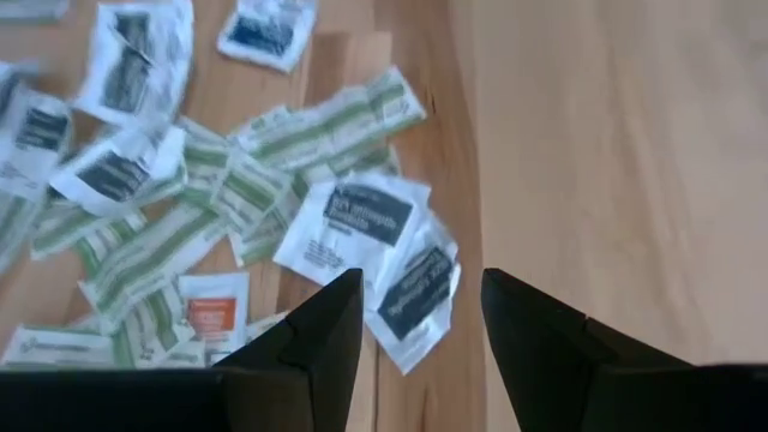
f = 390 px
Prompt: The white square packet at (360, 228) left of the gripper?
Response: Yes.

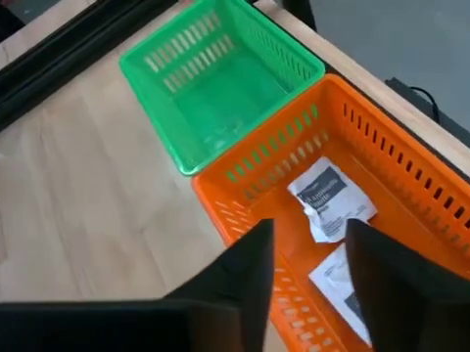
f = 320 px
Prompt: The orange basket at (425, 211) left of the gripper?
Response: No.

